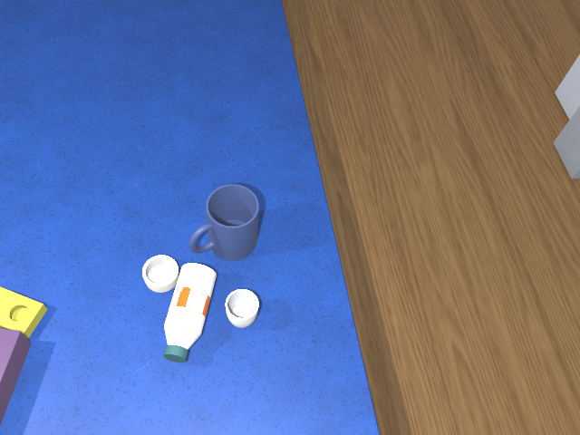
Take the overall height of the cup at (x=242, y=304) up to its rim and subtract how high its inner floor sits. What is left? Approximately 4 cm
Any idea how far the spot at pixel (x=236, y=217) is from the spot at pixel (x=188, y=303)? Approximately 18 cm
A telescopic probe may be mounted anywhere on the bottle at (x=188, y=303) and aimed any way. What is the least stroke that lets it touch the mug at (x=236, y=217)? Approximately 2 cm
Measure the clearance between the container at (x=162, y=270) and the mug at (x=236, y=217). Approximately 3 cm
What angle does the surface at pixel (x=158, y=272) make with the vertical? Approximately 89°
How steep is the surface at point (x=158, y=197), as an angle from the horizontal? Approximately 0°
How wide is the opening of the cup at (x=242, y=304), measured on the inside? Approximately 4 cm
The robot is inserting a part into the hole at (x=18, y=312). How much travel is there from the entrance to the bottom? Approximately 1 cm
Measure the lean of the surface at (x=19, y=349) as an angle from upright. Approximately 0°
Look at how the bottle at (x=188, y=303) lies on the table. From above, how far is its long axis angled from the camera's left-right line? Approximately 81°
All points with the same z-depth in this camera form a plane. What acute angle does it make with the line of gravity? Approximately 57°
